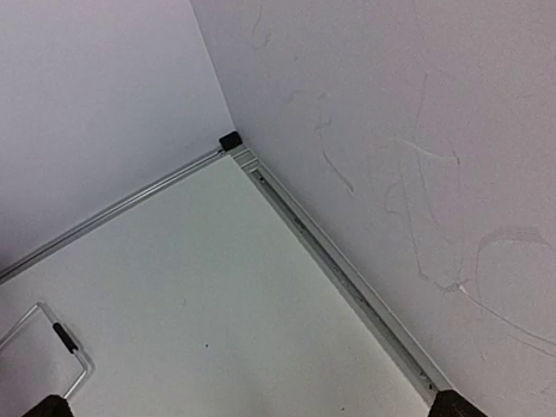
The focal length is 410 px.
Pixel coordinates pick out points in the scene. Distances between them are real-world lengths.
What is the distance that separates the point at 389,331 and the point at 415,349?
3.0 centimetres

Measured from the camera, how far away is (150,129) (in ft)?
1.862

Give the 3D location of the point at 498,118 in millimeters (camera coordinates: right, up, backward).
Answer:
(100, 41, -166)

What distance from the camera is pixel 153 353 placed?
0.382 m

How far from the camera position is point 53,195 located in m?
0.546

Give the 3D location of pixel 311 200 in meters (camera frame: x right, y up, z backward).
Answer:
(0.036, 0.009, -0.437)

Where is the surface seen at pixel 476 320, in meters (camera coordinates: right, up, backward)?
(0.130, -0.072, -0.240)

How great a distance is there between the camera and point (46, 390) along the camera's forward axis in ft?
1.214

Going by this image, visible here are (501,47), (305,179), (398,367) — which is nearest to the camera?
(501,47)

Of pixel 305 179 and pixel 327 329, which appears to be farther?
pixel 305 179

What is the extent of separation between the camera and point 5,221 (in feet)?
1.728

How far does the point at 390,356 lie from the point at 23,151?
1.695 feet

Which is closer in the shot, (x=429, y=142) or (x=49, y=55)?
(x=429, y=142)

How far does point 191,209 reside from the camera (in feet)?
1.704

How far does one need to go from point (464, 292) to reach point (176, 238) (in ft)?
1.133

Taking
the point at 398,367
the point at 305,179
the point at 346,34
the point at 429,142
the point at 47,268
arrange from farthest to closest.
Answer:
the point at 47,268 → the point at 305,179 → the point at 398,367 → the point at 346,34 → the point at 429,142

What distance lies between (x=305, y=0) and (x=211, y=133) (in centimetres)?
37.5

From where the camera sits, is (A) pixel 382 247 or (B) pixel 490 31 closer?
(B) pixel 490 31

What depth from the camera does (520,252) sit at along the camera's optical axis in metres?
0.188

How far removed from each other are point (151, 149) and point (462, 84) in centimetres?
49.4

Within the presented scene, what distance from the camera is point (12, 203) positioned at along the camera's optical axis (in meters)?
0.519

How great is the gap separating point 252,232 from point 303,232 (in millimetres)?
58

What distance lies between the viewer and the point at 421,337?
32.1 cm
